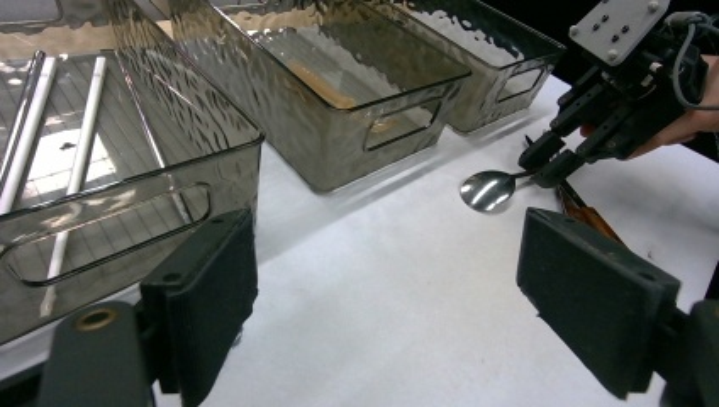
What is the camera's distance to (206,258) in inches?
2.88

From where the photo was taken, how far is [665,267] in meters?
0.312

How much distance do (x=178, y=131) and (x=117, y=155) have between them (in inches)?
1.89

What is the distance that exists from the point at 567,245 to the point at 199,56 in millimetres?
359

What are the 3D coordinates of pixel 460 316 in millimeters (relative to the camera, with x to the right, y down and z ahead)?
(65, 72, 236)

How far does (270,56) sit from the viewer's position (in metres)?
0.255

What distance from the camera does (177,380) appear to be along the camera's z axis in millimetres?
68

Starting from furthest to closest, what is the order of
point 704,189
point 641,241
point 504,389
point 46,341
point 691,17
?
point 704,189 > point 641,241 > point 691,17 > point 504,389 > point 46,341

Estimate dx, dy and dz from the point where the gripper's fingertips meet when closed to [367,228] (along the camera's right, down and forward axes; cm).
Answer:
(-0.4, 1.0, 15.7)

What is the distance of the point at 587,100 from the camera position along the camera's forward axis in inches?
12.12

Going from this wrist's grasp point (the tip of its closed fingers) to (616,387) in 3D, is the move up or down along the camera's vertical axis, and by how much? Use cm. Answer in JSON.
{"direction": "down", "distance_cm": 2.8}

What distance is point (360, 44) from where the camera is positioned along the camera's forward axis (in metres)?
0.395

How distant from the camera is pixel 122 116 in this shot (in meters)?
0.290

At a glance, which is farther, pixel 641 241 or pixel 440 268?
pixel 641 241

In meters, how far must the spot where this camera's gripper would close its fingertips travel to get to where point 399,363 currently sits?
0.126

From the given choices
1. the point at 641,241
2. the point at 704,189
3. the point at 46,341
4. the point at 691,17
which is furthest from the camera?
the point at 704,189

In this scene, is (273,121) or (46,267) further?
(273,121)

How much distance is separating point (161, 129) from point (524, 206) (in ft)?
1.023

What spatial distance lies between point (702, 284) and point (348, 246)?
0.304 metres

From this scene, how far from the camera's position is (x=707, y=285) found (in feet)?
1.013

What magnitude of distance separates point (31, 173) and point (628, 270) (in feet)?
1.024

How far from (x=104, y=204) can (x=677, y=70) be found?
34.9 centimetres

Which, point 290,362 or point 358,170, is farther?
point 358,170

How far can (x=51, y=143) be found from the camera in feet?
0.840

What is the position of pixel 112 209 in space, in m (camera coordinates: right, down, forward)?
(-0.108, 0.002, 0.160)

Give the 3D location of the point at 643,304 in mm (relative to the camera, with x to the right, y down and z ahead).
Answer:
(50, 18, 65)

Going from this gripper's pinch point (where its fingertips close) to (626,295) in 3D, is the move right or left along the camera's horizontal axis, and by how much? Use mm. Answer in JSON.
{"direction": "right", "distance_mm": 40}
